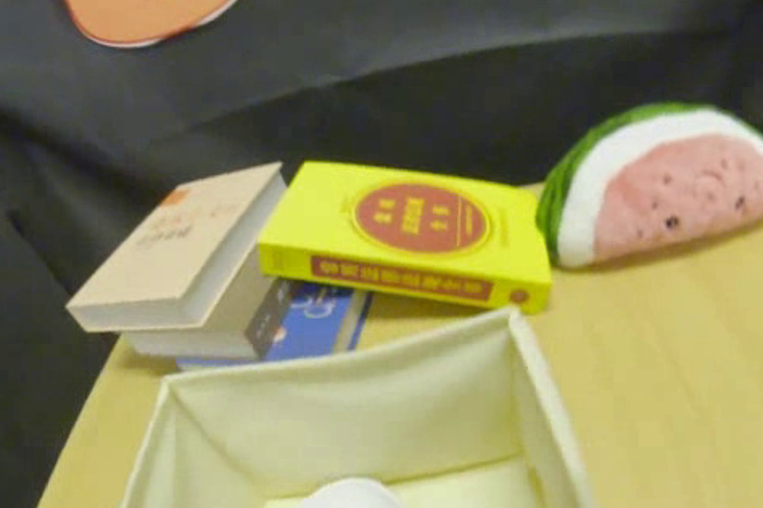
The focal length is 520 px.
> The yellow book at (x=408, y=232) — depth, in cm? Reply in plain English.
From the viewpoint of this photo, the yellow book at (x=408, y=232) is 46.7 cm away.
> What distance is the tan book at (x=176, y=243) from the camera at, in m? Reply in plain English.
From the lens, the tan book at (x=176, y=243) is about 0.510 m away.
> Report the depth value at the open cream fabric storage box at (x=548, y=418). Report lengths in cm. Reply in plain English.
In camera coordinates, the open cream fabric storage box at (x=548, y=418) has a depth of 19.6 cm.
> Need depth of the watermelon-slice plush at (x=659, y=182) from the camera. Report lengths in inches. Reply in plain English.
The depth of the watermelon-slice plush at (x=659, y=182) is 15.9 in.
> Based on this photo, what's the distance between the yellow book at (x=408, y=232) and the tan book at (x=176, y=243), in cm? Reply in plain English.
Measured in 3D, the distance from the yellow book at (x=408, y=232) to the tan book at (x=176, y=243) is 23.5 cm.
